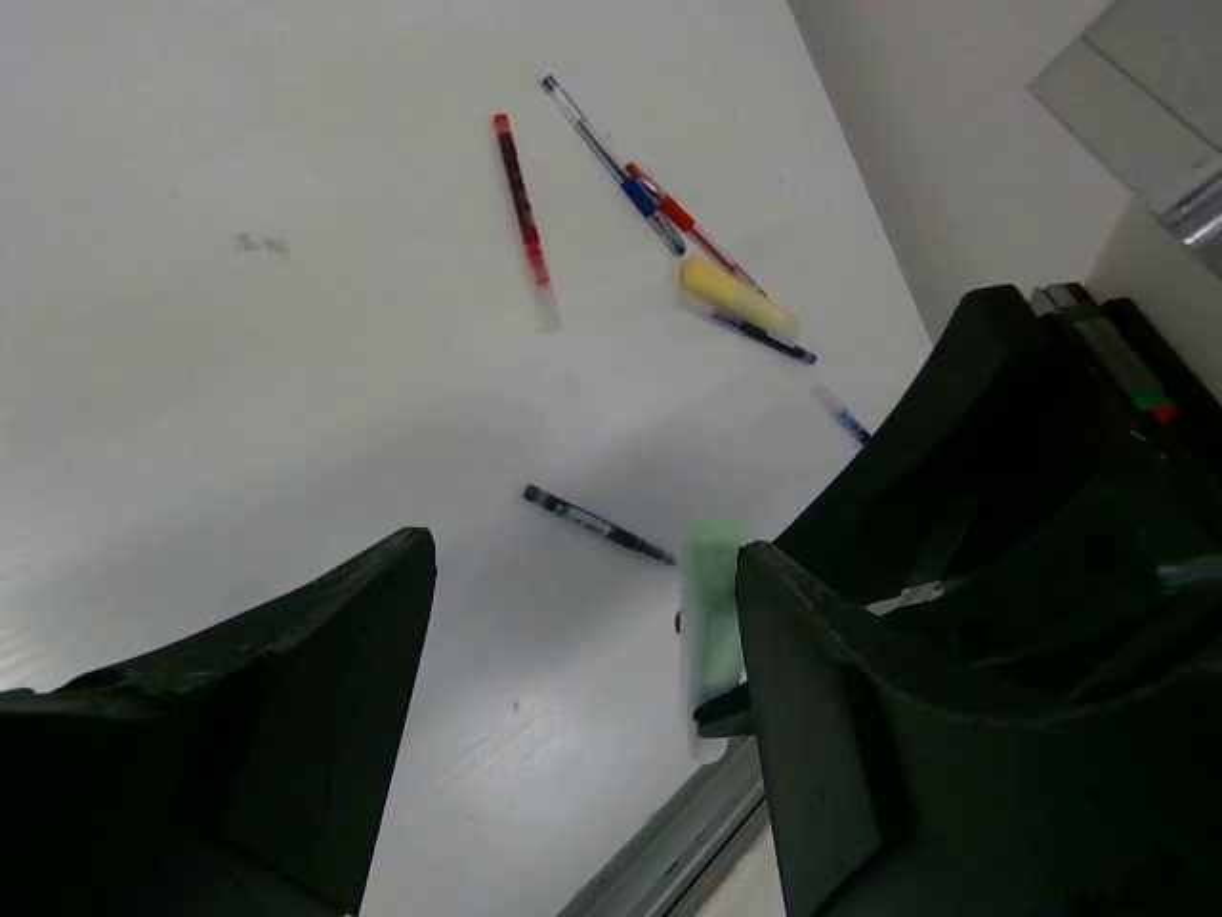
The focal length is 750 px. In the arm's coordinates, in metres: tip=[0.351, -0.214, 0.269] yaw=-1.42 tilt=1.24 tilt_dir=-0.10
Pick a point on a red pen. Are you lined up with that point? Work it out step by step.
Red pen: at (548, 314)
Where the gripper would land if it went straight down: (284, 618)
Offset right in the image ≈ 0.133 m
Offset up in the image ≈ 0.192 m
Image right, in the arm's axes = (cos(yaw), sin(yaw)) = (cos(-1.42), sin(-1.42)) = (0.150, -0.989)
Image up, in the arm's axes = (-sin(yaw), cos(yaw)) = (0.989, 0.150)
Move = offset right * image right + offset up * image up = 0.133 * (0.150, -0.989) + 0.192 * (0.989, 0.150) = (0.210, -0.103) m
Goal = tip + move = (0.351, -0.214) + (0.210, -0.103) = (0.561, -0.317) m
Distance to move = sqrt(0.210^2 + (-0.103)^2) = 0.234 m
Lined up (within 0.02 m)? 0.234 >= 0.02, so no
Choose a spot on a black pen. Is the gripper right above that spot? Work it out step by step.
Black pen: at (531, 495)
Where the gripper would land if it went straight down: (284, 618)
Offset right in the image ≈ 0.127 m
Offset up in the image ≈ 0.076 m
Image right, in the arm's axes = (cos(yaw), sin(yaw)) = (cos(-1.42), sin(-1.42)) = (0.150, -0.989)
Image up, in the arm's axes = (-sin(yaw), cos(yaw)) = (0.989, 0.150)
Move = offset right * image right + offset up * image up = 0.127 * (0.150, -0.989) + 0.076 * (0.989, 0.150) = (0.094, -0.114) m
Goal = tip + move = (0.351, -0.214) + (0.094, -0.114) = (0.445, -0.328) m
Distance to move = sqrt(0.094^2 + (-0.114)^2) = 0.148 m
Lined up (within 0.02 m)? 0.148 >= 0.02, so no
